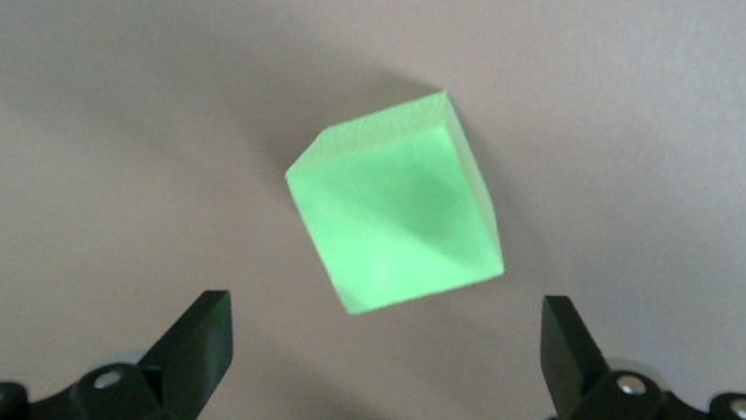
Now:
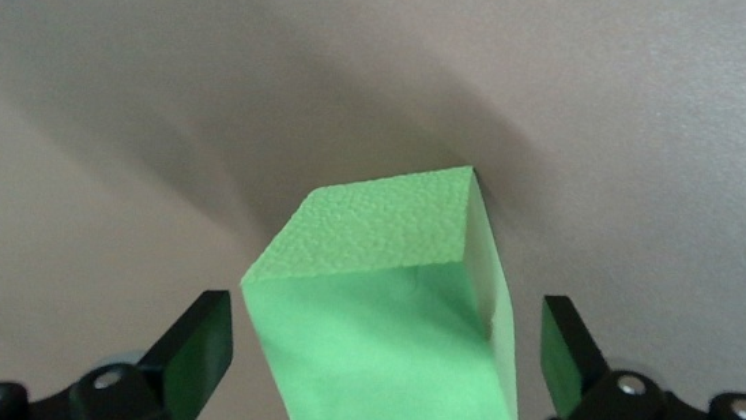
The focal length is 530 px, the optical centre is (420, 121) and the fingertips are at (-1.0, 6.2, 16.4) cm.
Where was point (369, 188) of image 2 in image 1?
[368, 118]
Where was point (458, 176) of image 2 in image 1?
[435, 97]
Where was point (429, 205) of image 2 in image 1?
[416, 115]
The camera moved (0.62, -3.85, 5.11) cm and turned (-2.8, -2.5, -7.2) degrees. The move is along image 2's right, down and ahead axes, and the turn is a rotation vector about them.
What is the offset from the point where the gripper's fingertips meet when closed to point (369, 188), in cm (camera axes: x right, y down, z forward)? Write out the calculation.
Same point in image 1: (368, 118)
Lens distortion: small
Without the rotation = (368, 118) rotated by (2.8, 2.5, 7.2) degrees = (394, 87)
Parallax in y = 87 − 188 = -101 px
Pixels from centre = 87 − 121 = -34 px
Depth = (focal length × move down − pixels from centre × move ahead) / parallax = (530 × (-3.85) − (-34) × 5.11) / (-101) = (-2040.5 − (-173.74)) / (-101) = -1866.76 / (-101) = 18.5 cm
Right of the camera = (x − centre x) × depth / focal length = (369 − 420) × 18.5 / 530 = -1.8 cm
Down from the camera = (y − centre y) × depth / focal length = (188 − 121) × 18.5 / 530 = 2.3 cm
From the fingertips = (right, down, depth) − fingertips = (-1.8, 2.3, 18.5) − (-1.0, 6.2, 16.4) = (-0.8, -3.9, 2.1) cm
Between the fingers? no
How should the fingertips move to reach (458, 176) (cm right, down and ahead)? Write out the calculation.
Same point in image 1: (435, 97)
Lens distortion: small
Without the rotation = (435, 97) rotated by (2.8, 2.5, 7.2) degrees = (463, 74)
Parallax in y = 74 − 176 = -102 px
Pixels from centre = 74 − 121 = -47 px
Depth = (focal length × move down − pixels from centre × move ahead) / parallax = (530 × (-3.85) − (-47) × 5.11) / (-102) = (-2040.5 − (-240.17)) / (-102) = -1800.33 / (-102) = 17.7 cm
Right of the camera = (x − centre x) × depth / focal length = (458 − 420) × 17.7 / 530 = 1.3 cm
Down from the camera = (y − centre y) × depth / focal length = (176 − 121) × 17.7 / 530 = 1.8 cm
From the fingertips = (right, down, depth) − fingertips = (1.3, 1.8, 17.7) − (-1.0, 6.2, 16.4) = (2.3, -4.4, 1.3) cm
Between the fingers? no
